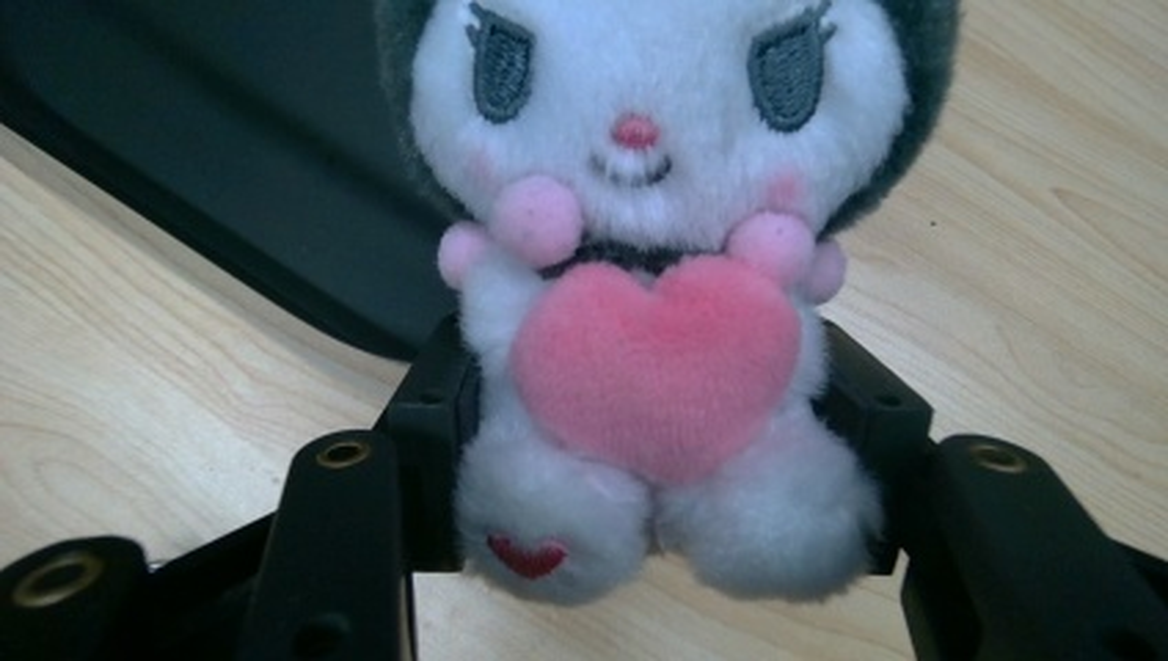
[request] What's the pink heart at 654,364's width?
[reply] 0.030 metres.
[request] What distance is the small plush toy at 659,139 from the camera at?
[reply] 0.070 metres.
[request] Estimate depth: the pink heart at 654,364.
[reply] 0.068 metres.
